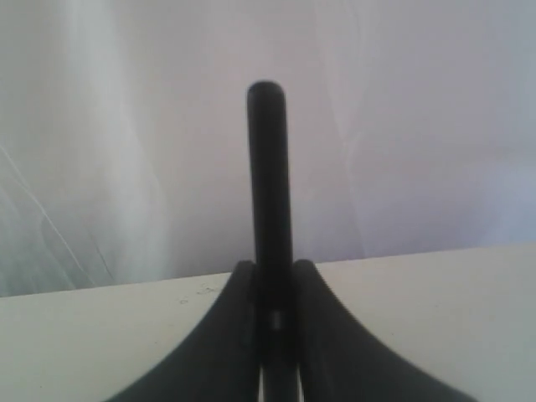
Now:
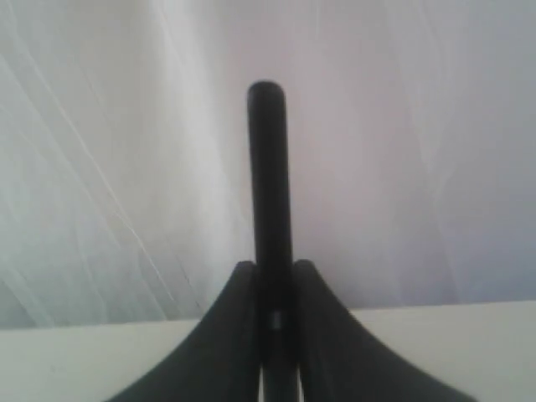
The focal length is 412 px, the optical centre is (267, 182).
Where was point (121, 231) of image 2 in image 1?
[20, 198]
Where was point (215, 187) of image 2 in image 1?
[126, 152]
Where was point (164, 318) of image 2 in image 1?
[73, 290]
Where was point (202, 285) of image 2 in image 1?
[114, 255]
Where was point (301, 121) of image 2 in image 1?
[218, 86]
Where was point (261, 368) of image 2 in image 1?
on the gripper
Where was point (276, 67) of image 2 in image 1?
[191, 25]
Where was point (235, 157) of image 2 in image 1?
[148, 120]
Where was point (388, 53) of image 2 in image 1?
[304, 19]
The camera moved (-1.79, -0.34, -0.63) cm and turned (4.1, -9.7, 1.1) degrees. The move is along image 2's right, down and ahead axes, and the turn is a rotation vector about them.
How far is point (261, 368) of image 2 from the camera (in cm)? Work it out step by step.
Match in image 1: it moves with the camera, so can't triangulate
Depth ≈ 10.5 cm
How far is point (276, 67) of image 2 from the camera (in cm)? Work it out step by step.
Match in image 1: (191, 25)
Lens distortion: small
With the camera's turn undone = (191, 25) rotated by (-4.1, 9.7, -1.1) degrees = (260, 61)
Parallax in x = 260 - 276 = -16 px
Pixels from centre = 260 - 267 = -7 px
Depth = (focal length × move right - pixels from centre × move ahead) / parallax = (412 × (-1.79) - (-7) × (-0.63)) / (-16) = (-737.48 - 4.41) / (-16) = -741.89 / (-16) = 46.4 cm
